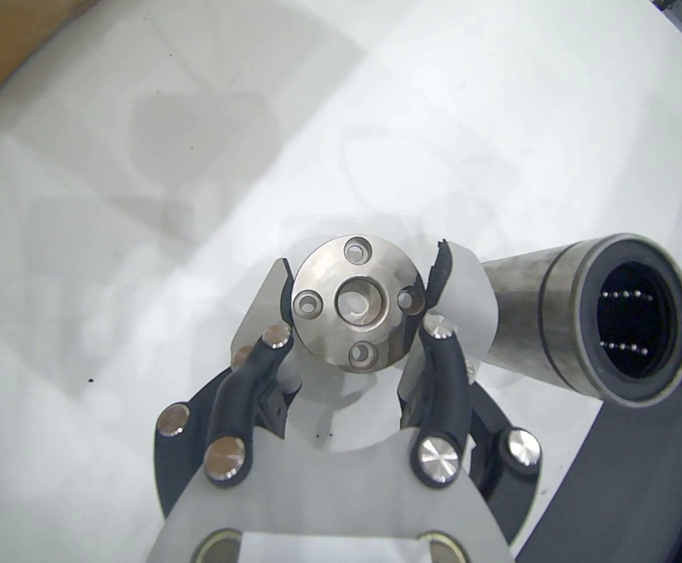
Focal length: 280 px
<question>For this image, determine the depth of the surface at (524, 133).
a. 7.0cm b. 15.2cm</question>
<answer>b. 15.2cm</answer>
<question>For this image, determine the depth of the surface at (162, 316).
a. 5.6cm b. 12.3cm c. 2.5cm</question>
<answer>b. 12.3cm</answer>
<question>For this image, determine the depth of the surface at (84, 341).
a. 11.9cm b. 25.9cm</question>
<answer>a. 11.9cm</answer>
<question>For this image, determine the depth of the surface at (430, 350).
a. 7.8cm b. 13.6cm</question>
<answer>a. 7.8cm</answer>
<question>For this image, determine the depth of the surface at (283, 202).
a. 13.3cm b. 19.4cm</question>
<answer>a. 13.3cm</answer>
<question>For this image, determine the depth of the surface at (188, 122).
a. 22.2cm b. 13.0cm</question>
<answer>b. 13.0cm</answer>
